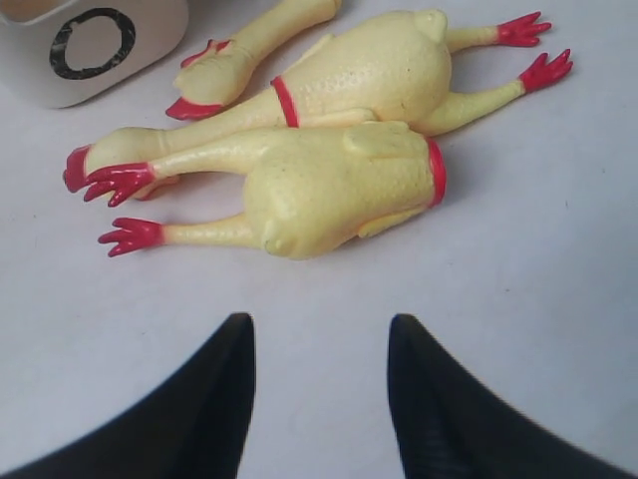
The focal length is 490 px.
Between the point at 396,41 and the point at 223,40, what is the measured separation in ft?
0.50

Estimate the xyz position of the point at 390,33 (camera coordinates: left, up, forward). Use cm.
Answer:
(-4.7, 12.0, 32.2)

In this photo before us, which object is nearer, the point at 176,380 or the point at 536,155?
the point at 176,380

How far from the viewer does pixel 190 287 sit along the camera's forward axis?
1.126ft

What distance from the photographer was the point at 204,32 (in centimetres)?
42.5

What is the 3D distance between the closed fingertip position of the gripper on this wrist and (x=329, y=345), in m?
0.21

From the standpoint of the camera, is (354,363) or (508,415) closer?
(508,415)

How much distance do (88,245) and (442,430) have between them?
340 millimetres

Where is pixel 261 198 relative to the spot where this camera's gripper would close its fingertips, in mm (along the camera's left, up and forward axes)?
(34, 43, 164)

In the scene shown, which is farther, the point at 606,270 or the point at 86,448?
the point at 606,270

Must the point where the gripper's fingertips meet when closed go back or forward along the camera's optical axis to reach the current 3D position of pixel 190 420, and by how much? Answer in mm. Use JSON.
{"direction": "back", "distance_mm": 47}

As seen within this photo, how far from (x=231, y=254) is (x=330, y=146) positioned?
115 mm

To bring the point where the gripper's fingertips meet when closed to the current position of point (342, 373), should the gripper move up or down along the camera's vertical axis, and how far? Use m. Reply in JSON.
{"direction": "down", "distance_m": 0.069}

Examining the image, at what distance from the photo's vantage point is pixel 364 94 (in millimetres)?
324

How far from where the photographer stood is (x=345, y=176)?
0.28 metres

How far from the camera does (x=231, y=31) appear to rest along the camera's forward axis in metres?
0.42

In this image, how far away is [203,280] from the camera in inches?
13.58

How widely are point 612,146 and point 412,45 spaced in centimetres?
17.3

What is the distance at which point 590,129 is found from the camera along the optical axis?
0.37 m

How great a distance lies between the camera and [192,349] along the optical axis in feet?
1.08

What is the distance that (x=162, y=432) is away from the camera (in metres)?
0.07

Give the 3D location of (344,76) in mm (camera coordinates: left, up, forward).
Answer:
(-18, 93, 326)

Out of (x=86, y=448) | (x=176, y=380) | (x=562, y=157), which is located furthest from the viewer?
(x=562, y=157)

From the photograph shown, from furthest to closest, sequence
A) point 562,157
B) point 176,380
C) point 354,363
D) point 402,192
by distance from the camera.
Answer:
point 562,157 > point 354,363 > point 402,192 > point 176,380

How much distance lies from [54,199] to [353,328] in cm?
24.4

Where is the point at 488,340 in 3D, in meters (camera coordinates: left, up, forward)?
(-0.111, -0.080, 0.319)

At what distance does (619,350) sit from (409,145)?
186 mm
